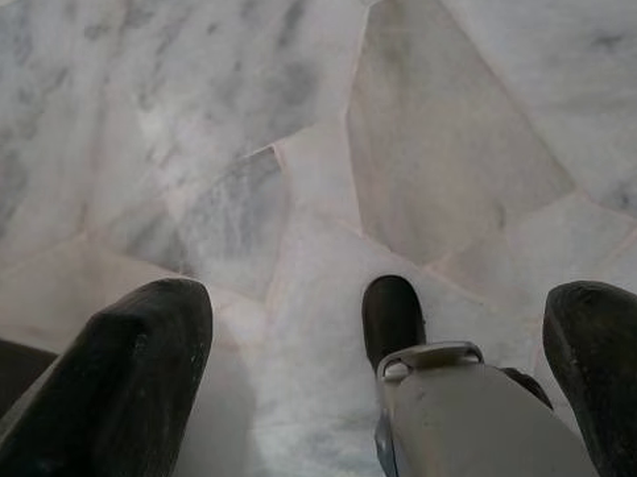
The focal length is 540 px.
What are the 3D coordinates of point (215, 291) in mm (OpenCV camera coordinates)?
(-127, 68, 670)

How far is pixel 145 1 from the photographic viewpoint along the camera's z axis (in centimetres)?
72.2

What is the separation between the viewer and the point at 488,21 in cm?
70.3

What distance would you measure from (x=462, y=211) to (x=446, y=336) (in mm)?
158

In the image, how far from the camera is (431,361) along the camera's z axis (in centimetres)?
29.1

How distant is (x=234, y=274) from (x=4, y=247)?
296mm

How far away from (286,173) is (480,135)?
252 millimetres

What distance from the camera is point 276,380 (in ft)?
2.151

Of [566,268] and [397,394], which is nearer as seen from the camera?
[397,394]

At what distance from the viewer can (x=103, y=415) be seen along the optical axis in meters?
0.060

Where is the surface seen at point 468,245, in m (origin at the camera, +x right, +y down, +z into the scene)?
(0.188, 0.010, 0.661)

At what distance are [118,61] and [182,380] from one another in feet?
2.355

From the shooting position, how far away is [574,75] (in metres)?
0.689

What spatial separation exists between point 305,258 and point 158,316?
1.938 ft

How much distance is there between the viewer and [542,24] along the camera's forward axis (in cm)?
70.1

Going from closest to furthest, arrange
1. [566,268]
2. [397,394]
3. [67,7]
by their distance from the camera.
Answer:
[397,394]
[566,268]
[67,7]

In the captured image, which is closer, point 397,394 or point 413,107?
point 397,394

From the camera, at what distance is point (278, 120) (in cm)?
69.3

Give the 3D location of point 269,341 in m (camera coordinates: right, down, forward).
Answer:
(-0.059, 0.129, 0.660)

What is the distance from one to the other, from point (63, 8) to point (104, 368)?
79.5 centimetres

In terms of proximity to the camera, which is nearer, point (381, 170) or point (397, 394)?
point (397, 394)

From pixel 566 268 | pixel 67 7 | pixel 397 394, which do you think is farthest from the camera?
pixel 67 7

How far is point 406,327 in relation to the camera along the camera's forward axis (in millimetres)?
605
